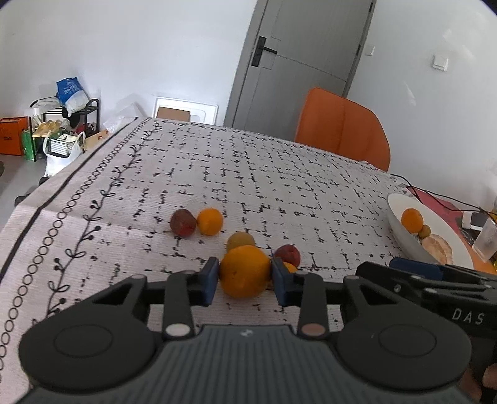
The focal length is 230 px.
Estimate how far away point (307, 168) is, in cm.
41.7
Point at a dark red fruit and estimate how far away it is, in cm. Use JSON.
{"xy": [182, 222], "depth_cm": 19.5}
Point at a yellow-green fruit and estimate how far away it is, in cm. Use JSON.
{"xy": [239, 239], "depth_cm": 18.9}
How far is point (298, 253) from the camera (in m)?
0.201
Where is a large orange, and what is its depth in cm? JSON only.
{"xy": [245, 267], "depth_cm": 13.5}
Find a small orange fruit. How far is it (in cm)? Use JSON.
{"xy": [209, 219], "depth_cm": 20.8}
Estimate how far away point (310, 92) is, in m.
0.724
